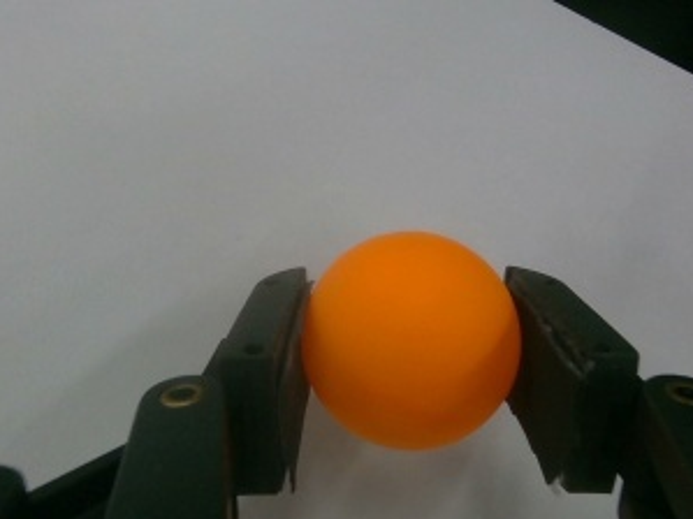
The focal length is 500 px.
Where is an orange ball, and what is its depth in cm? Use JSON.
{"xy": [413, 327], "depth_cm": 6.8}
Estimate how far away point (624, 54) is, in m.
0.257
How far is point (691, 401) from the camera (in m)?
0.064
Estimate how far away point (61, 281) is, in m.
0.125
